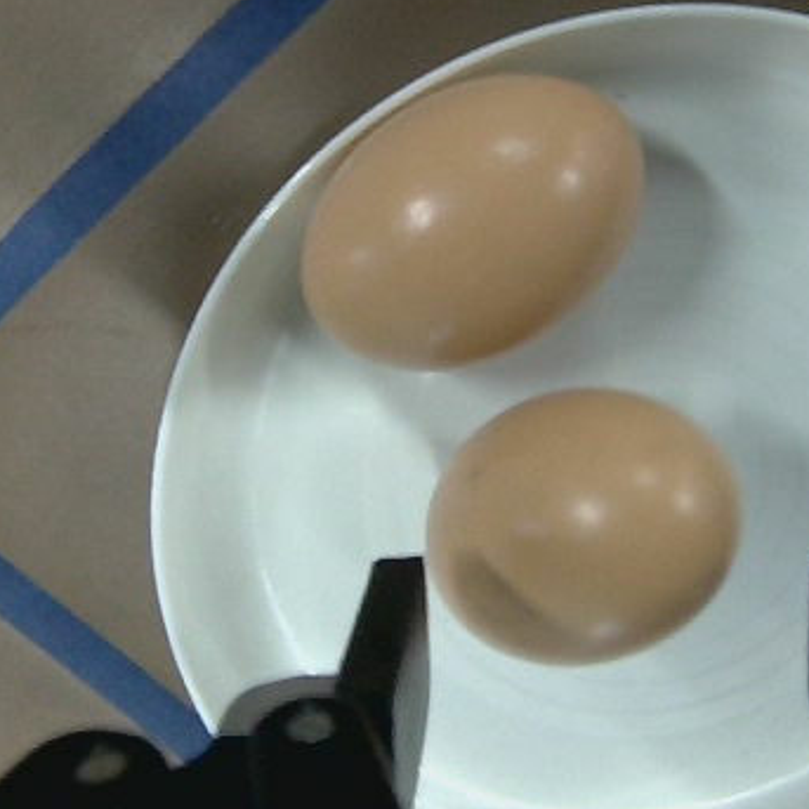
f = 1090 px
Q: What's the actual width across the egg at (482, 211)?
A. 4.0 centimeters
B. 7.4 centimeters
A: A
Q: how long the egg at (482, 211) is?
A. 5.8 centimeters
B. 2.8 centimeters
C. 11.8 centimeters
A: A
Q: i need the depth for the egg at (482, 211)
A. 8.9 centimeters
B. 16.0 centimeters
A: B
